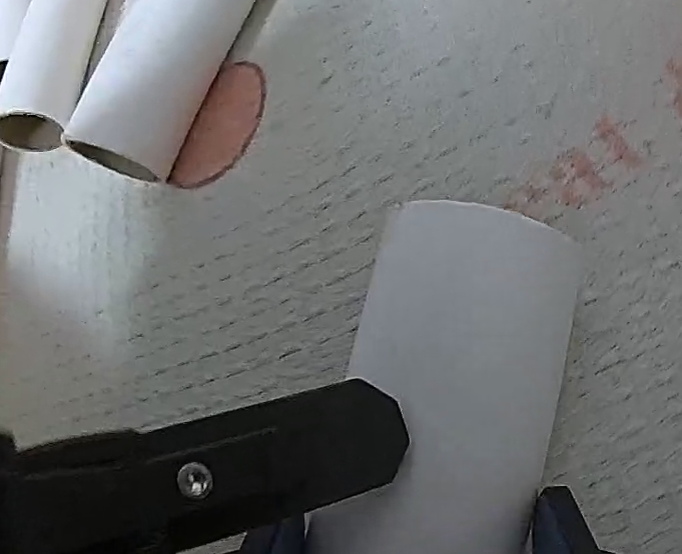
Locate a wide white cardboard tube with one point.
(459, 447)
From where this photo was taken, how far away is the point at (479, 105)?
16.9 centimeters
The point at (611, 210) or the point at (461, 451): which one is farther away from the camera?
the point at (611, 210)
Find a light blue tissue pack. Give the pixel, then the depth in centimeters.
not in this picture
